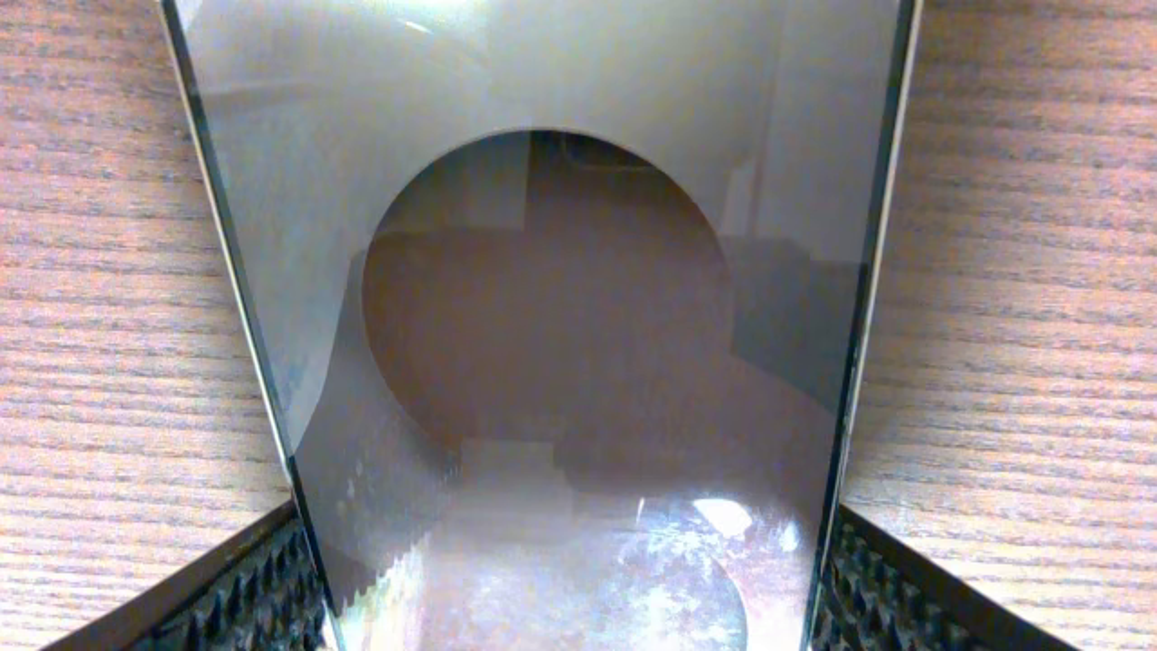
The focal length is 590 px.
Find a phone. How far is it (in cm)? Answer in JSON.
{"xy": [548, 192], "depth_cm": 6.9}
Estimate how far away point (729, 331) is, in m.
0.075
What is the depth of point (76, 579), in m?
0.105
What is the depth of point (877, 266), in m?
0.079
